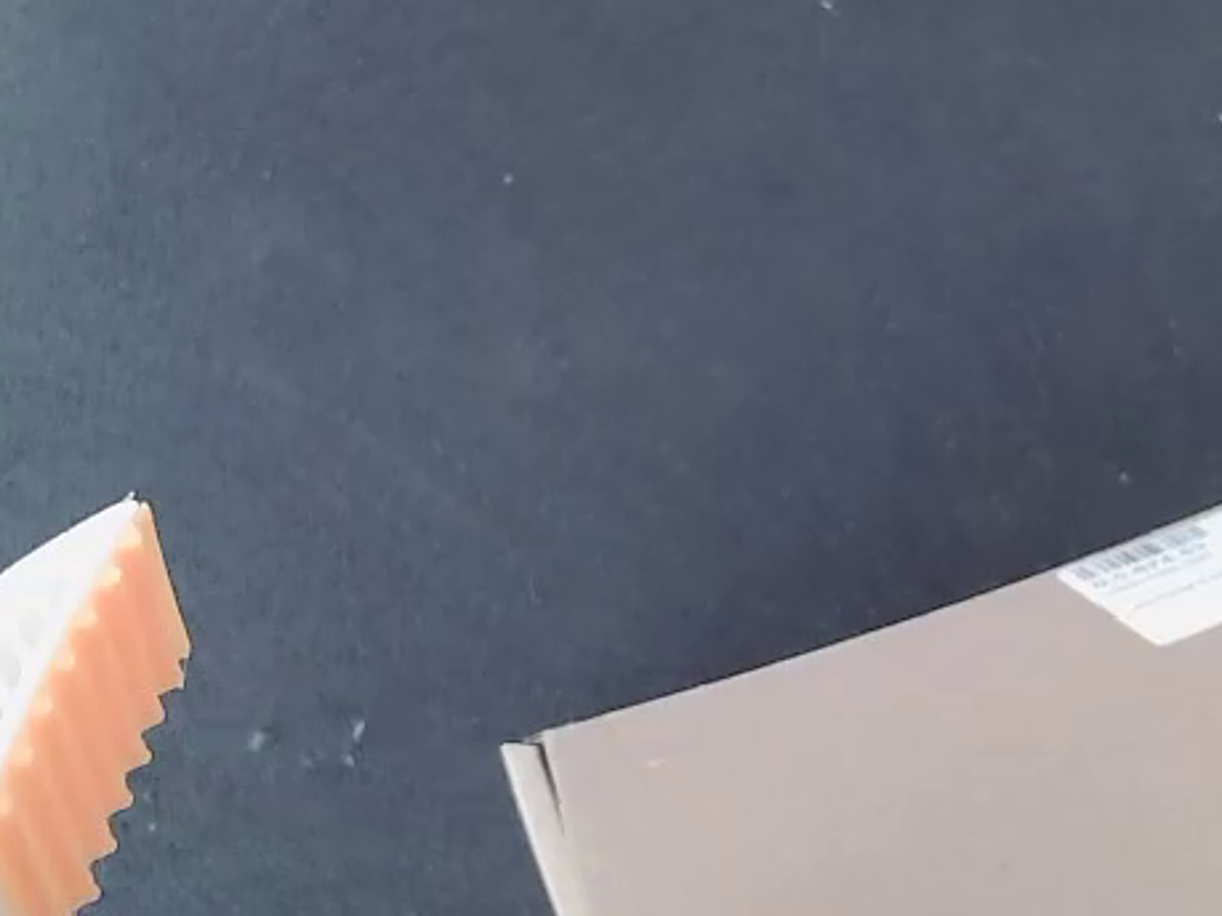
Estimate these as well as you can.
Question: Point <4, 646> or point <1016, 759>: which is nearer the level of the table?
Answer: It's point <1016, 759>.

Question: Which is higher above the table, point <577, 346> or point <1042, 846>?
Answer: It's point <1042, 846>.

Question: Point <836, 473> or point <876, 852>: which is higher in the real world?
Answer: It's point <876, 852>.

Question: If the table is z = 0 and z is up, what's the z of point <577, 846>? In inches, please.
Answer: Its height is 3.6 inches.

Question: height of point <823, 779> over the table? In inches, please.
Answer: It's 3.6 inches up.

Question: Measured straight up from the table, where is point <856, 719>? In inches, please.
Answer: Its height is 3.5 inches.

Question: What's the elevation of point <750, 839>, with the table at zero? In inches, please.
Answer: Its height is 3.6 inches.

